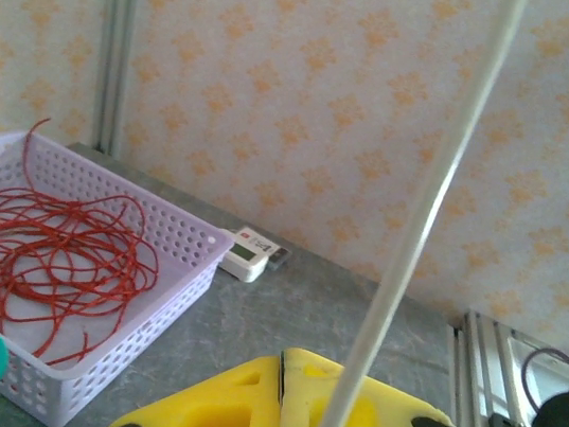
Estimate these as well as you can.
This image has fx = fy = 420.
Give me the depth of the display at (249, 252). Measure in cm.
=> 58.5 centimetres
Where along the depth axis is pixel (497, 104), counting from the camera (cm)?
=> 57.5 centimetres
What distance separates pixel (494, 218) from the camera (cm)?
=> 62.9 centimetres
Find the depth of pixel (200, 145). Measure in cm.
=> 75.0 centimetres
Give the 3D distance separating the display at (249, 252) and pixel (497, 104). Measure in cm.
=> 40.0 centimetres
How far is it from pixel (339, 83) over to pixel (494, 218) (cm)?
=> 31.2 centimetres
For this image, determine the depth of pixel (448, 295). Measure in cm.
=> 69.3 centimetres
